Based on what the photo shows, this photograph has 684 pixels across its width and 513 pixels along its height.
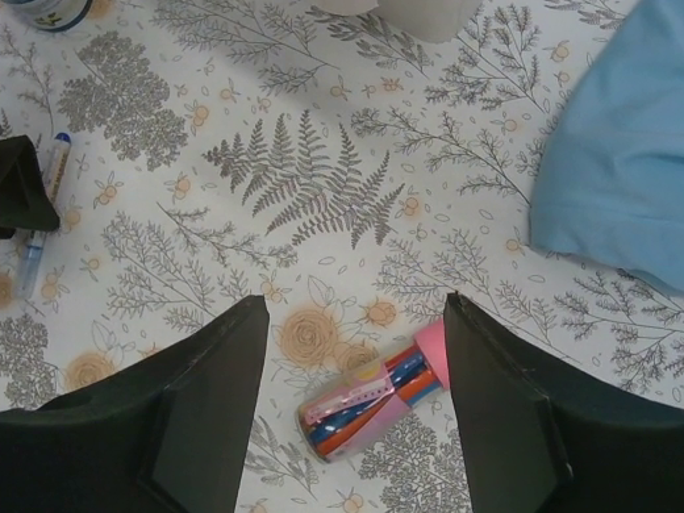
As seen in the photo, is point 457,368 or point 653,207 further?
point 653,207

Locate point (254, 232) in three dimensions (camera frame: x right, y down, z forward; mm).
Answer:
(-66, -19, 395)

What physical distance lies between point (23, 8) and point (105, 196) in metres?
0.159

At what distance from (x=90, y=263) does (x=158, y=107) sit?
0.135 m

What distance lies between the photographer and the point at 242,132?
0.405 meters

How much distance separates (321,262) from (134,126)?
189mm

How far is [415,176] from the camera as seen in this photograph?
15.08 inches

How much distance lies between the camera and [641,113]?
336 mm

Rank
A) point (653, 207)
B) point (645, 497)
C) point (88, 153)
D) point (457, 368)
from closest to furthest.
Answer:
point (645, 497) < point (457, 368) < point (653, 207) < point (88, 153)

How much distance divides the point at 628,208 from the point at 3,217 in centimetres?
40.0

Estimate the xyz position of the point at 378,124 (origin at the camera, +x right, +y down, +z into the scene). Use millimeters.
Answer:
(28, -101, 391)

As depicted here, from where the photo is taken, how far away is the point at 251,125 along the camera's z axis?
1.326 ft

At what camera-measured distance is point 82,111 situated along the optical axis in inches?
16.73

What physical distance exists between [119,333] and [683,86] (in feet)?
1.455

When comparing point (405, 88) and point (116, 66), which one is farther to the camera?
point (116, 66)

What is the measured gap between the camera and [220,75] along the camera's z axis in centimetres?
41.2

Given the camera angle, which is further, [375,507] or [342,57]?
[342,57]

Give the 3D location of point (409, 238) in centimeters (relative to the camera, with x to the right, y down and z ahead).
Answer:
(5.0, -1.3, 37.9)

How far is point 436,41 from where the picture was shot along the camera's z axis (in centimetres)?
38.9

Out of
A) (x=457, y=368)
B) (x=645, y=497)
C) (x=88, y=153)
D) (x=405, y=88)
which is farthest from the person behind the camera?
(x=88, y=153)

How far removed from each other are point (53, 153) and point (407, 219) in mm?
292

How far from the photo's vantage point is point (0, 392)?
410 millimetres

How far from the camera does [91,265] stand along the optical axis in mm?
410
